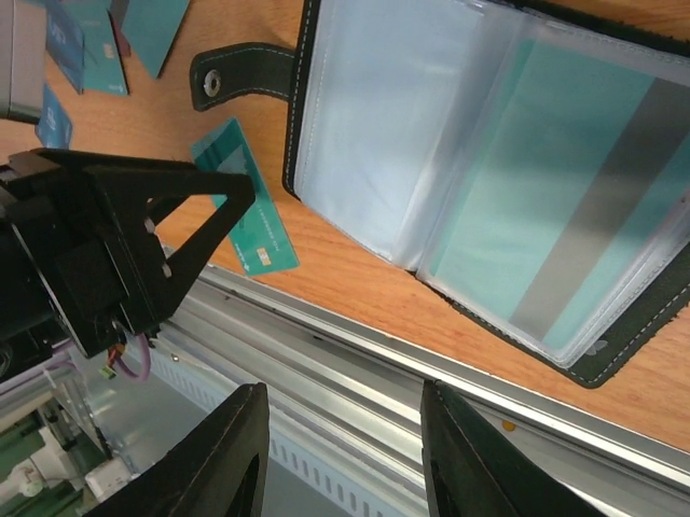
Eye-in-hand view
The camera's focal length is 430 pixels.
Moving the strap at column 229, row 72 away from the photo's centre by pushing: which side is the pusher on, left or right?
Right
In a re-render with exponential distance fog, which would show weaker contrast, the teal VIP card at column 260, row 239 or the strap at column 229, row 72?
The teal VIP card
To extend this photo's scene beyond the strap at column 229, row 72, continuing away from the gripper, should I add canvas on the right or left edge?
Left
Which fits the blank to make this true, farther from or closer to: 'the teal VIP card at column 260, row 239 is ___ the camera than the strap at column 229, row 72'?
Farther from
